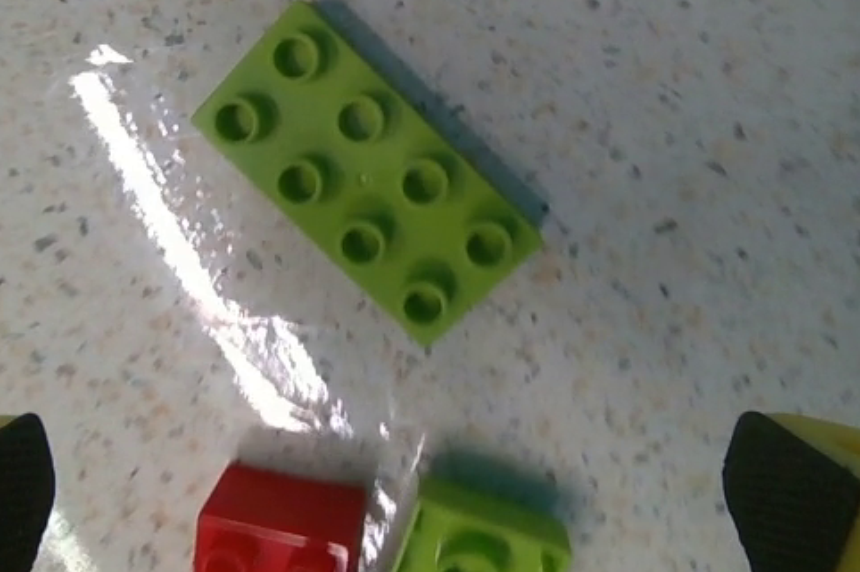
<question>In a horizontally flipped print of this photo, which half, left or right, should you tell a friend to check for the red lego at (277, 535)?</question>
<answer>Right.</answer>
<question>Would a gripper nudging the red lego at (277, 535) straight to the image's closest side edge push it right or left?</question>
<answer>Left.</answer>
